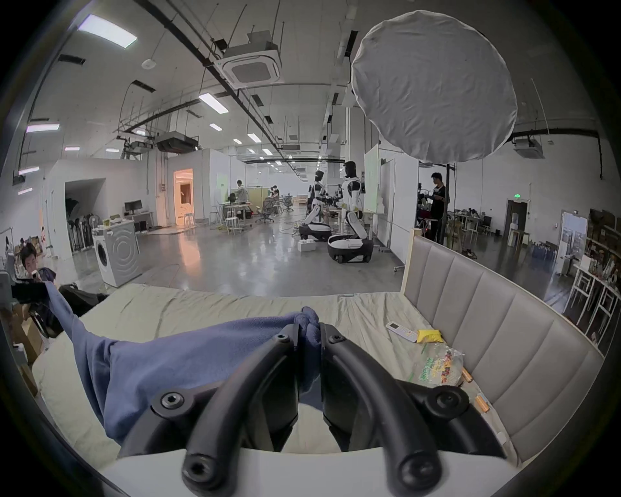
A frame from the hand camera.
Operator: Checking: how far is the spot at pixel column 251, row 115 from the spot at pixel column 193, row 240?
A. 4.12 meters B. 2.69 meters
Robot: A
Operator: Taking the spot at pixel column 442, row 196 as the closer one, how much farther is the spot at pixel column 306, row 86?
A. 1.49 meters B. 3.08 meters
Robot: A
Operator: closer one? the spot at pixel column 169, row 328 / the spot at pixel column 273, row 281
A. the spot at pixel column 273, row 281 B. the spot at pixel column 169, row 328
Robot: B
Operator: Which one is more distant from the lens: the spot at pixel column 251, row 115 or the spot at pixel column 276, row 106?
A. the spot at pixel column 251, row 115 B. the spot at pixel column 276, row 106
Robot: B
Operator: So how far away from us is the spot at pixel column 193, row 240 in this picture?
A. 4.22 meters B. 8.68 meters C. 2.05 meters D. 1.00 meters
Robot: A
